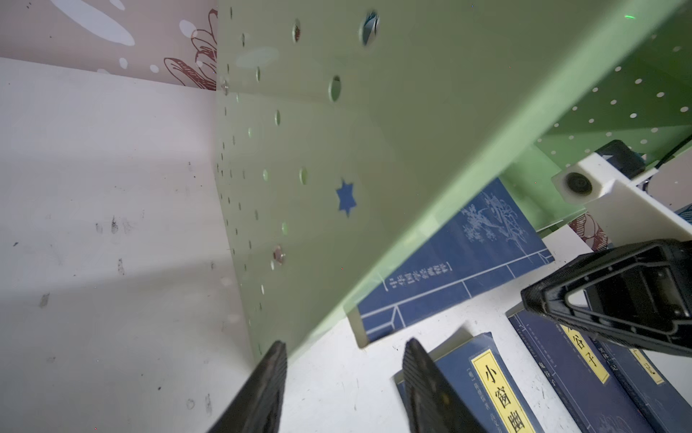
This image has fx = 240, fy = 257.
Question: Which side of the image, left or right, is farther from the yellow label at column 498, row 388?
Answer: Left

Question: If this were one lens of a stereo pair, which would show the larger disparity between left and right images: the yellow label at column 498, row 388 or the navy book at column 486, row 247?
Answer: The navy book

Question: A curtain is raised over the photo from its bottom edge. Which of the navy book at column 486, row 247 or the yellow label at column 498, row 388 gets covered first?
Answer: The yellow label

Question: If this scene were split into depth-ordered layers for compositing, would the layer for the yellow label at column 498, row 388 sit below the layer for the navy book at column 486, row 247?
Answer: Yes

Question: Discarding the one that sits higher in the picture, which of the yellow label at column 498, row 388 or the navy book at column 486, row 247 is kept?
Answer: The yellow label

